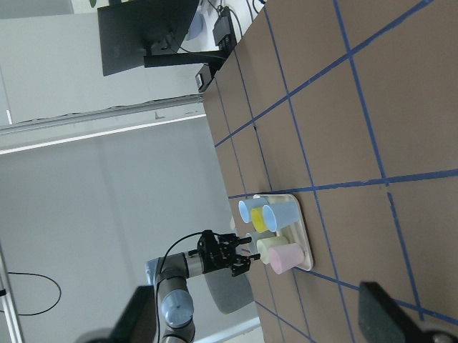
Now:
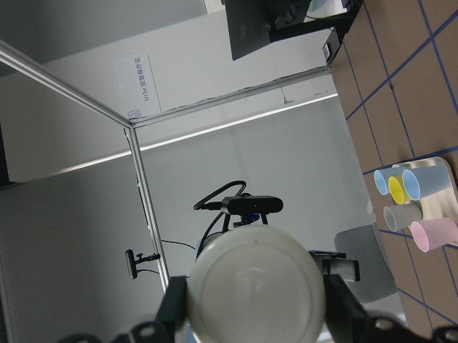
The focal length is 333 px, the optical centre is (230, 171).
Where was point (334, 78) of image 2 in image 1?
[205, 107]
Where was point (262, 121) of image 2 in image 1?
[132, 134]
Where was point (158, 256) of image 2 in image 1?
[3, 293]
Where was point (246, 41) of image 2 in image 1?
[119, 60]
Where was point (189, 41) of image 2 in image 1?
[50, 39]
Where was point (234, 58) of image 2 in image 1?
[105, 74]
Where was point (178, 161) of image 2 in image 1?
[31, 174]
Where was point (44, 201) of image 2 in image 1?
out of view
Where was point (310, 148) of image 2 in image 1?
[179, 165]
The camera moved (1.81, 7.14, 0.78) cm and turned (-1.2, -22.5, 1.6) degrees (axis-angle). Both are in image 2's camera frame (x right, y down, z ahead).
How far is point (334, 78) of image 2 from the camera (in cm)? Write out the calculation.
Match in image 1: (205, 107)
Lens distortion: small
Corrected for the turn = (205, 107) rotated by (1.2, 22.5, -1.6) degrees = (338, 95)
Shift in y = 95 − 78 = 17 px
Pixels from centre = 95 − 171 = -76 px
Depth = (focal length × move down − pixels from centre × move ahead) / shift = (333 × 7.14 − (-76) × 0.78) / 17 = (2377.62 − (-59.28)) / 17 = 2436.9 / 17 = 143.3 cm
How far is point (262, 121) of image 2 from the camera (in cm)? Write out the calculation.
Match in image 1: (132, 134)
Lens distortion: small
Corrected for the turn = (132, 134) rotated by (1.2, 22.5, -1.6) degrees = (264, 129)
Shift in y = 129 − 121 = 8 px, too small to triangulate
Depth ≈ 268.5 cm
